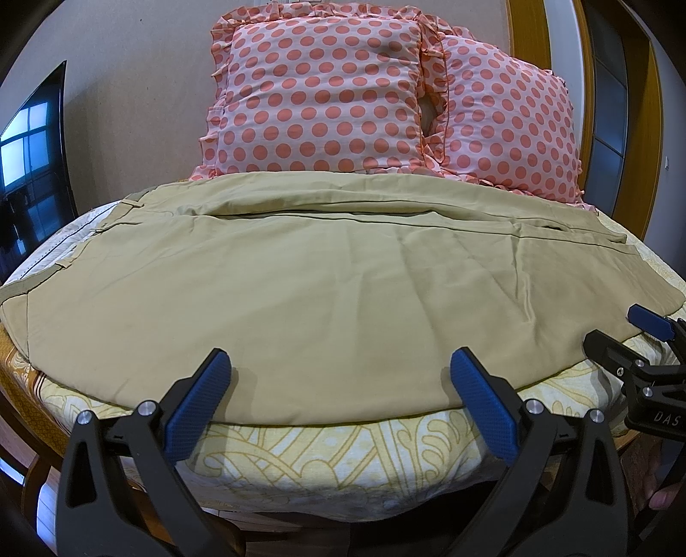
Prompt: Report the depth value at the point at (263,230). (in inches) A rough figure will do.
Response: 9 inches

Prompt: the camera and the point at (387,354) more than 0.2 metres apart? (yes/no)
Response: no

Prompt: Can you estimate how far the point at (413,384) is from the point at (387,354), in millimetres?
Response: 20 millimetres

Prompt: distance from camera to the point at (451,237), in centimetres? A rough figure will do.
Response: 22 centimetres

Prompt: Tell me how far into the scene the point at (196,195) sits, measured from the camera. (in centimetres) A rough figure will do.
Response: 34 centimetres

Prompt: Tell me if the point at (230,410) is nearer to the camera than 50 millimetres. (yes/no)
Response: no

